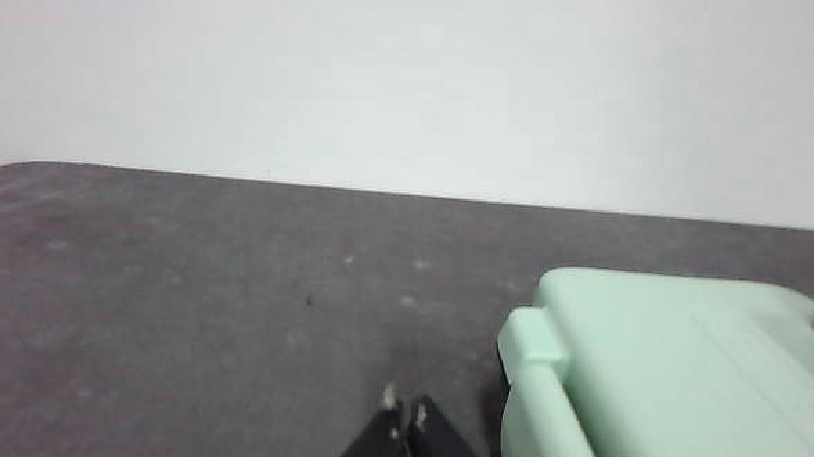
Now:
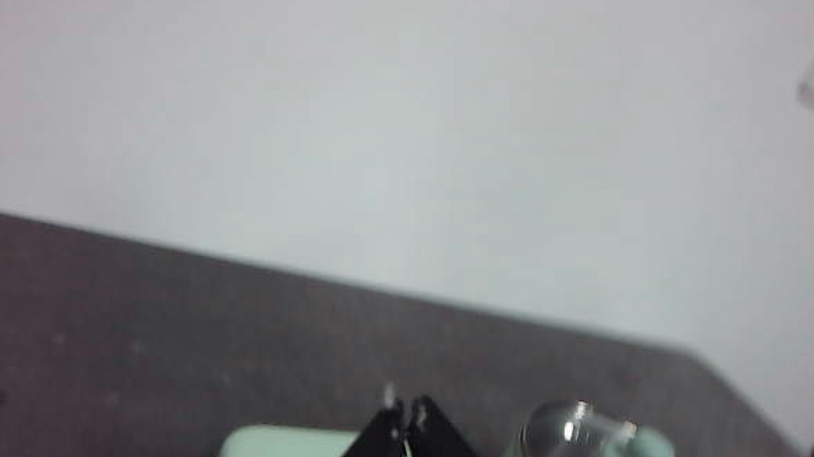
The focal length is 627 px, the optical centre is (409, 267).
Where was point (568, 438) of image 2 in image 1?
out of view
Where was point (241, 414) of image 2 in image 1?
hidden
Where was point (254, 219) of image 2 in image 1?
[506, 154]
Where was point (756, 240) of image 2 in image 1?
out of view
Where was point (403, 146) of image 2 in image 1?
[658, 36]
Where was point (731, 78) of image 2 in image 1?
out of view
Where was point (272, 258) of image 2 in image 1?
[529, 196]
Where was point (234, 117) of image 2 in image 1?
[474, 42]
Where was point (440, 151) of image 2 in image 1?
[704, 33]
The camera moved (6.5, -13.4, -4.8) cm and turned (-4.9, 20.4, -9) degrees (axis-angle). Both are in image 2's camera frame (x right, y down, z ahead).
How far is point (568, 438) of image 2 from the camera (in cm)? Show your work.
Same point in image 1: out of view, so can't triangulate
Estimated depth ≈ 49.3 cm
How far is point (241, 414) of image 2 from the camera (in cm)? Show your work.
Same point in image 1: hidden, so can't triangulate
Estimated depth ≈ 55.2 cm
